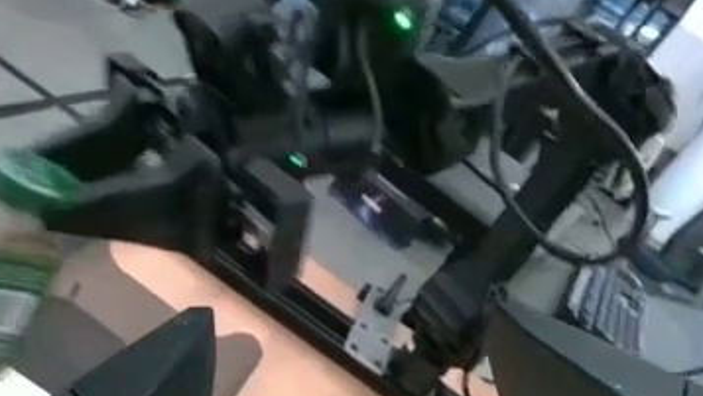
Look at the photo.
- So is the point at (367, 328) further from the camera than 62 inches, would you say? Return a boolean.
- False
- Find which of the point at (593, 318) and the point at (321, 18) lies farther from the camera.
- The point at (593, 318).
- Judging from the image, how far is the point at (367, 328) from the point at (138, 347)?
- 27.3 inches.
